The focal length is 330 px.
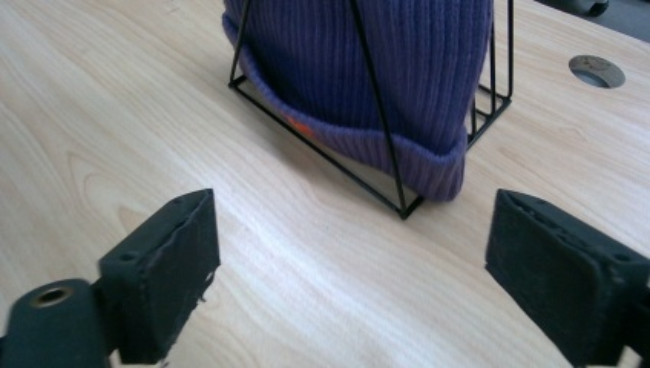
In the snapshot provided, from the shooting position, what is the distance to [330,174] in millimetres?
247

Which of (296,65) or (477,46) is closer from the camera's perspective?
(477,46)

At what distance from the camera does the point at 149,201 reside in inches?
9.09

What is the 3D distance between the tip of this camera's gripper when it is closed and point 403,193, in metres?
0.13

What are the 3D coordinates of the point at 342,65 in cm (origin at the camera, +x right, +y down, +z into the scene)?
(1.1, -7.2, 20.3)

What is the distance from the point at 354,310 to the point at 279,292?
4.6cm

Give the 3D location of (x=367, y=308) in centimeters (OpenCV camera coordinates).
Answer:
(2.5, 7.3, 19.4)

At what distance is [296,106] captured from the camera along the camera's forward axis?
0.25 metres

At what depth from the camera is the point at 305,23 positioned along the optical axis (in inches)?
7.62

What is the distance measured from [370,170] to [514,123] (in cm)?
13.5

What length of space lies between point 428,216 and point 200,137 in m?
0.18

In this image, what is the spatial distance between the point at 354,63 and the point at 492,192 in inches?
5.37

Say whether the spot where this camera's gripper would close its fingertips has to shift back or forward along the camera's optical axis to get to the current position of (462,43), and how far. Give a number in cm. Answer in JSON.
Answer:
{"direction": "forward", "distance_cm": 3.9}

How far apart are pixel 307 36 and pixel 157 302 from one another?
176 millimetres

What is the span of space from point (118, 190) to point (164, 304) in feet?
0.67

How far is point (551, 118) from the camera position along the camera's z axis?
28.2 cm

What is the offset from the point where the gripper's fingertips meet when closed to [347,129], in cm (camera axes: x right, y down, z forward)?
(0.5, -3.9, 8.9)

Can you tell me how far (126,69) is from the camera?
1.009 feet

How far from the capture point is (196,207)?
0.267 ft

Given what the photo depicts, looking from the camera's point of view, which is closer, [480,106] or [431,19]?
[431,19]

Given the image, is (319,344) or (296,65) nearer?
(319,344)

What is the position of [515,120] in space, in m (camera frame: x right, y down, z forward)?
(0.162, -0.054, 0.281)

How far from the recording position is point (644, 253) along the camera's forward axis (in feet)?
0.71

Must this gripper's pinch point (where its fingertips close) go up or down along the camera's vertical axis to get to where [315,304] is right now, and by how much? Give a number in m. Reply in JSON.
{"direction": "down", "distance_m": 0.064}

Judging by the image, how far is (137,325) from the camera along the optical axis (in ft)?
0.21

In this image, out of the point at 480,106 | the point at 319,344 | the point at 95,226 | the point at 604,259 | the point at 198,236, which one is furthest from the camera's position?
the point at 480,106

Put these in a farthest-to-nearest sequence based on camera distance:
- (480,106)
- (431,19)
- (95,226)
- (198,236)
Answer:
1. (480,106)
2. (95,226)
3. (431,19)
4. (198,236)
